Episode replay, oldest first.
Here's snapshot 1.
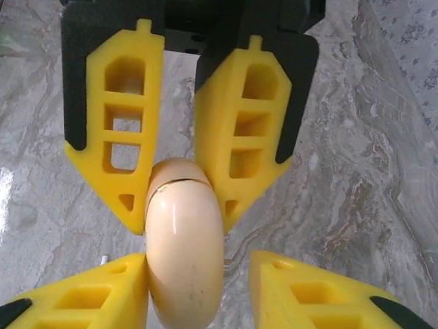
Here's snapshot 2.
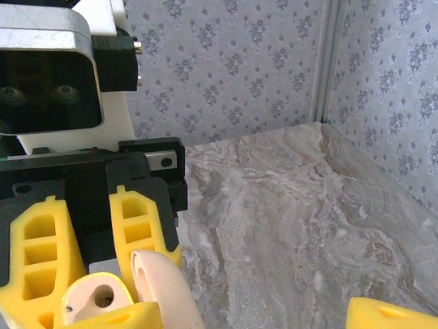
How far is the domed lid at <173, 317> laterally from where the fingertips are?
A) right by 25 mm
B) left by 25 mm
B) left by 25 mm
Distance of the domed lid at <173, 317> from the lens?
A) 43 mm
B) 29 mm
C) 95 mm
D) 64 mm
C) 95 mm
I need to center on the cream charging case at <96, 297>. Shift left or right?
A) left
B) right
A) left
